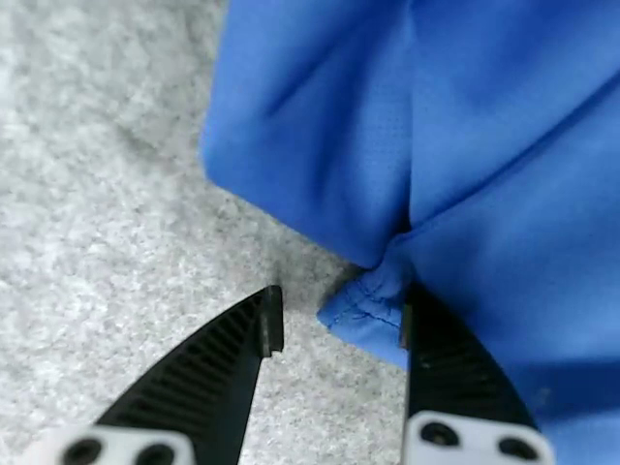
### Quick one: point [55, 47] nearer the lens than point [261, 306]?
Yep

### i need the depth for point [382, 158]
10.2 centimeters

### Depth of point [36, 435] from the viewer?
15.1 centimeters

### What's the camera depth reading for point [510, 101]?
9.4 centimeters

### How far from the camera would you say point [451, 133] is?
9.5 centimeters

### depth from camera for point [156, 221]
11.2 centimeters

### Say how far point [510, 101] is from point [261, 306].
7.7 centimeters

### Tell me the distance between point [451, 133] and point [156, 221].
7.4 centimeters

